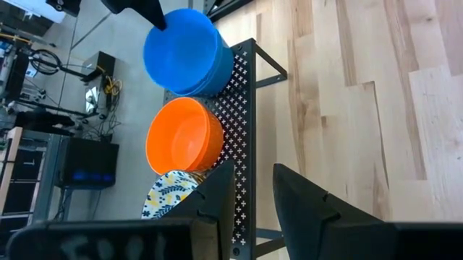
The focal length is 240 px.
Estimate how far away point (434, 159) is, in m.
0.302
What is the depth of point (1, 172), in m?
2.030
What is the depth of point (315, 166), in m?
0.397
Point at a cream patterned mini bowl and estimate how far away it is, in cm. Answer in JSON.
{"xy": [176, 184], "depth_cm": 30.4}
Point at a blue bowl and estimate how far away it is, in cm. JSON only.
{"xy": [181, 48], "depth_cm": 37.6}
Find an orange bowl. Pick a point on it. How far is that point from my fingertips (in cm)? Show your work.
Where the fingertips would meet: at (255, 173), depth ≈ 11.0 cm
Orange bowl: at (185, 133), depth ≈ 38.8 cm
Forward = object depth - fingertip depth = 38.8 - 11.0 = 27.8 cm
Right of the fingertips ≈ -8.9 cm
Down from the fingertips ≈ -1.6 cm
Distance = √(forward² + right² + down²) = √(27.8² + (-8.9)² + (-1.6)²) = 29.2 cm
